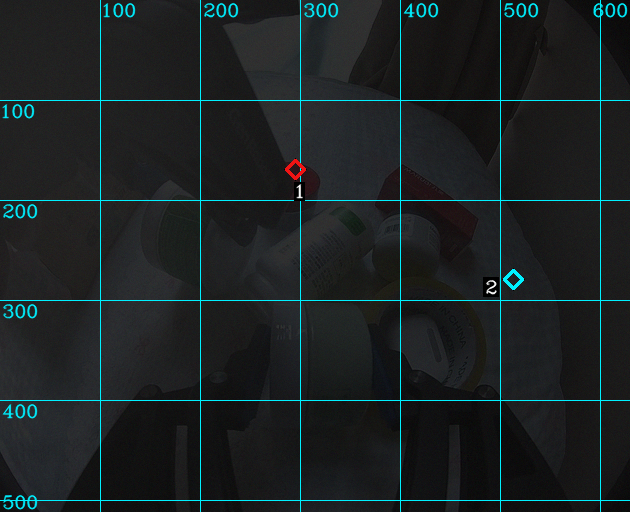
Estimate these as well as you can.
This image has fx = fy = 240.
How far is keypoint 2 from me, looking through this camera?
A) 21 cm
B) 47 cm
A) 21 cm
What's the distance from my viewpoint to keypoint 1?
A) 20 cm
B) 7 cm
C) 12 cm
A) 20 cm
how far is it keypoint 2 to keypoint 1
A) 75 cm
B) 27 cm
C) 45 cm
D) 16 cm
B) 27 cm
